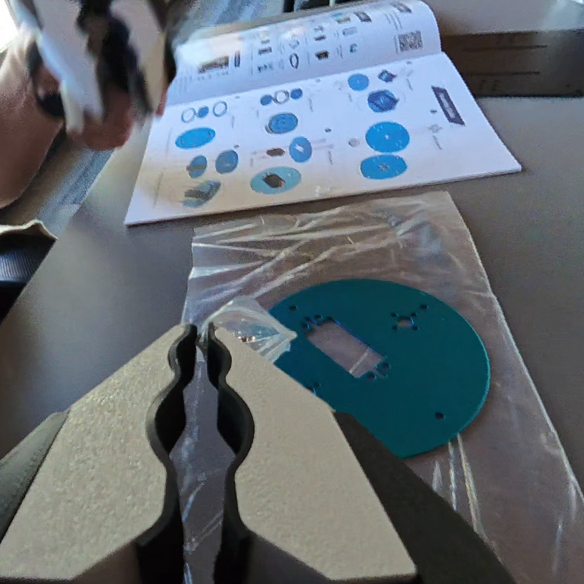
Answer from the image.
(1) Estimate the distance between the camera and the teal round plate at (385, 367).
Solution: The z-distance from the camera to the teal round plate at (385, 367) is 23.5 centimetres.
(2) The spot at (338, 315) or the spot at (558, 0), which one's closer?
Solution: Looking at the spot at (558, 0) and the spot at (338, 315), the camera sits closer to the spot at (338, 315).
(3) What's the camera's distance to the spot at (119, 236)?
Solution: The camera depth at the spot at (119, 236) is 34.2 centimetres.
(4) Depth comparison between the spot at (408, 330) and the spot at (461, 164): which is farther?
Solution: In this photo, of the spot at (408, 330) and the spot at (461, 164), the more distant one is the spot at (461, 164).
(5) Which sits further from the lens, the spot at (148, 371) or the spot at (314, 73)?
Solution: Of the pair the spot at (314, 73) and the spot at (148, 371), the one farther out is the spot at (314, 73).
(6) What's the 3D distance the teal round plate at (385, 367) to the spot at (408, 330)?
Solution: The distance of the teal round plate at (385, 367) from the spot at (408, 330) is about 2.8 centimetres.
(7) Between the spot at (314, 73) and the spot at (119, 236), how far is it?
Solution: The distance separating the spot at (119, 236) and the spot at (314, 73) is roughly 28.5 centimetres.
